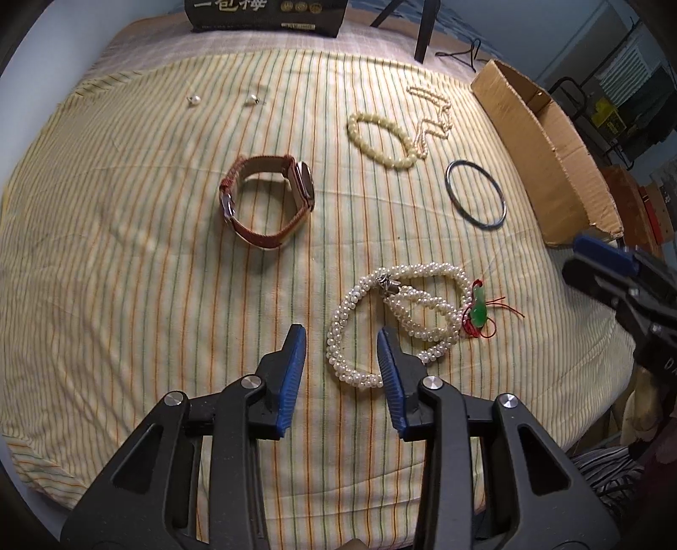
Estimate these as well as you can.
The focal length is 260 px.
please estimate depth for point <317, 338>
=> 145 millimetres.
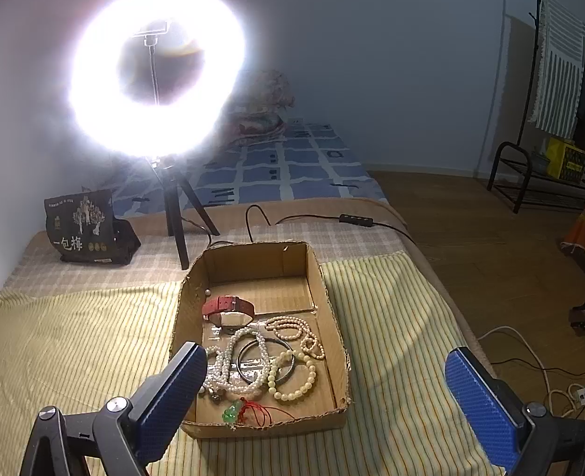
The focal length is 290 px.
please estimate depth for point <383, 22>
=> 1276 millimetres.
